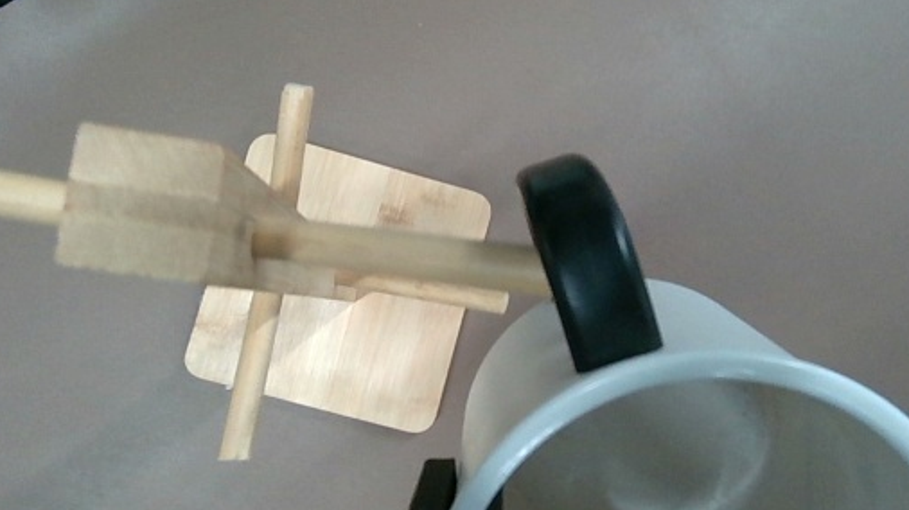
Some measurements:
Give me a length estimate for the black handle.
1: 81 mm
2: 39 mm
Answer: 2
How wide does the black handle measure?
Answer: 15 mm
